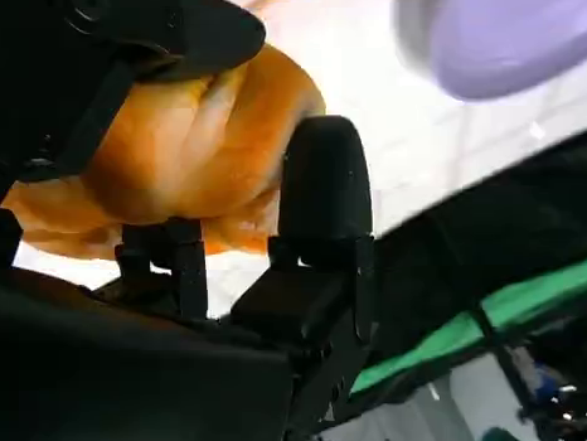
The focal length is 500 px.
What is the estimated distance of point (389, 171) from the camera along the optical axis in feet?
1.395

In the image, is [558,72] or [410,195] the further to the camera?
[410,195]

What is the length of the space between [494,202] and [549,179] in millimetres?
119

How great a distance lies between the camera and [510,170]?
35.22 inches

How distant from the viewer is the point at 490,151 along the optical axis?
1.571 ft

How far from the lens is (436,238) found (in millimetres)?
851

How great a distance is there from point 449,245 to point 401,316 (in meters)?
0.150

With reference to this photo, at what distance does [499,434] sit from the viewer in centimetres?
136.6

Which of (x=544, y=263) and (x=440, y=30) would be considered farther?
(x=544, y=263)

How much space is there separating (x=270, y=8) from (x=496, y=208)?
2.463 feet

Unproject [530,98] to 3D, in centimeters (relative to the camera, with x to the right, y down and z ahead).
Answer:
(19.8, -10.1, 40.8)

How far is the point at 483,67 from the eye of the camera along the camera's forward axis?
304mm

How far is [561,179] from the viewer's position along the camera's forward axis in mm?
889

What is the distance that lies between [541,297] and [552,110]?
2.040 ft

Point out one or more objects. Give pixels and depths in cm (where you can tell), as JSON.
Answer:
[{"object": "bread", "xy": [194, 148]}, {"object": "plate", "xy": [553, 3], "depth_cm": 29.1}]

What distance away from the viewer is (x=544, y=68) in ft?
1.066

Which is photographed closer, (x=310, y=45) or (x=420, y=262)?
(x=310, y=45)

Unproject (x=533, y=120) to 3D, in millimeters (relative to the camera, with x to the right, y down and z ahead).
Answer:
(219, -92, 448)
